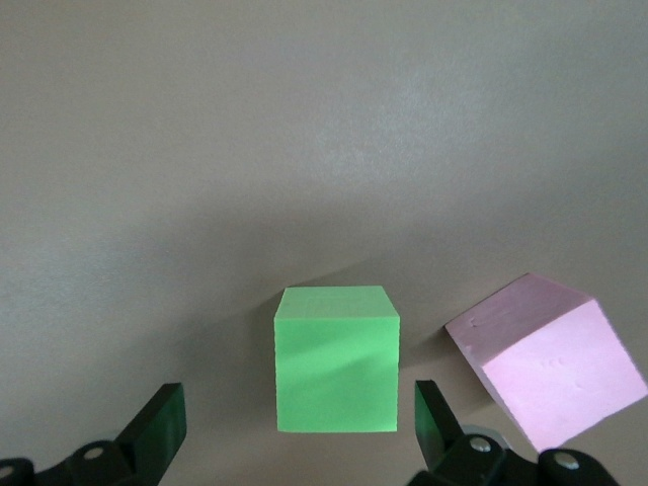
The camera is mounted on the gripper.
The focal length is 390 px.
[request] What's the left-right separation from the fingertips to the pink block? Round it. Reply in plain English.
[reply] 12 cm to the right, roughly.
